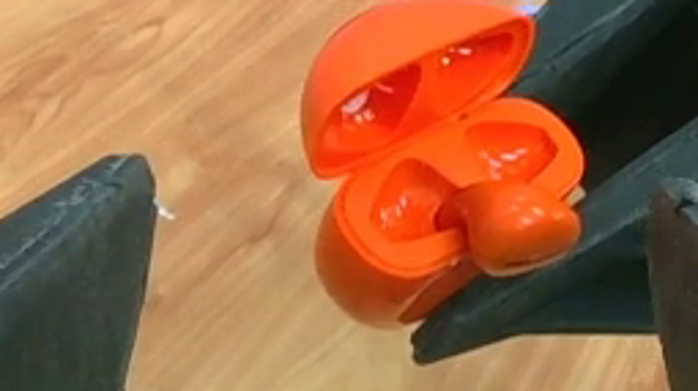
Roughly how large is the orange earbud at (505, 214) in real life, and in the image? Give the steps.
Actual size ≈ 1.6 cm
Edges: (478, 183), (546, 262)
Apparent size = √((546 − 478)² + (262 − 183)²) = 104 px
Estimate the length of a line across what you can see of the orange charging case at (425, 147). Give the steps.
Actual size ≈ 4.5 cm
Edges: (374, 8), (474, 277)
Apparent size = √((474 − 374)² + (277 − 8)²) = 287 px
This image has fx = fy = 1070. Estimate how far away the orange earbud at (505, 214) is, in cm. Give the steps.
Distance = focal length × actual size / apparent size = 1070 × 1.6 / 104 = 16.5 cm
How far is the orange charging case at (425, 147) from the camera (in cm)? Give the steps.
Distance = focal length × actual size / apparent size = 1070 × 4.5 / 287 = 16.8 cm
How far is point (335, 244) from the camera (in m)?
0.161
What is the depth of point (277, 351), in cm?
43.4
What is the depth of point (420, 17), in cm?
16.6
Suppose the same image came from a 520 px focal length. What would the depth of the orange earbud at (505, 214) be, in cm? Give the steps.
Distance = focal length × actual size / apparent size = 520 × 1.6 / 104 = 8.0 cm
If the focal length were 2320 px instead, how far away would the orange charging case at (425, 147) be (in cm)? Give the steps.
Distance = focal length × actual size / apparent size = 2320 × 4.5 / 287 = 36.4 cm
